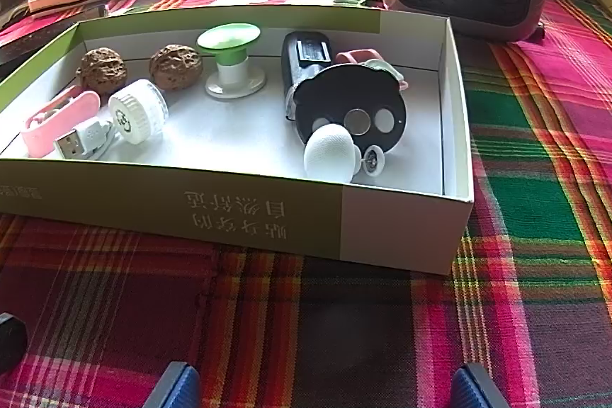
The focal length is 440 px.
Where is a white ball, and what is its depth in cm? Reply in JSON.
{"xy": [331, 153], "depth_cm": 15.1}
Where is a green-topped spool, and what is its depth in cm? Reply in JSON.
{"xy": [230, 61], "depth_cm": 20.1}
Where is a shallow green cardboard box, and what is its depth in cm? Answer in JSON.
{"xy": [212, 210], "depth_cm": 13.7}
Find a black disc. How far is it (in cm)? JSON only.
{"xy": [350, 114], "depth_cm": 16.2}
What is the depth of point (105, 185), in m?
0.137
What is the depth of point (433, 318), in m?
0.136
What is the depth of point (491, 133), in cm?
19.6
